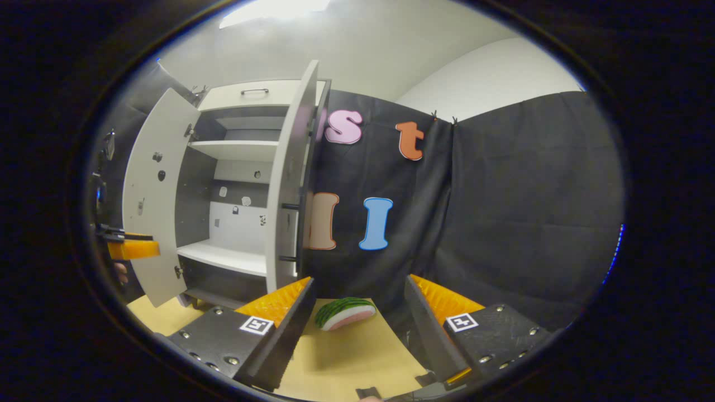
(1) Does the point at x=267, y=248 appear closer to the camera than the point at x=404, y=124 in this picture?
(A) No
(B) Yes
Solution: (B)
(2) Depth difference? the point at x=350, y=140 vs. the point at x=295, y=313.
(A) 52.6 centimeters
(B) 76.4 centimeters
Solution: (B)
(3) Compare the depth of the point at x=398, y=96 and the point at x=316, y=272. Which is farther?
(A) the point at x=398, y=96
(B) the point at x=316, y=272
Solution: (A)
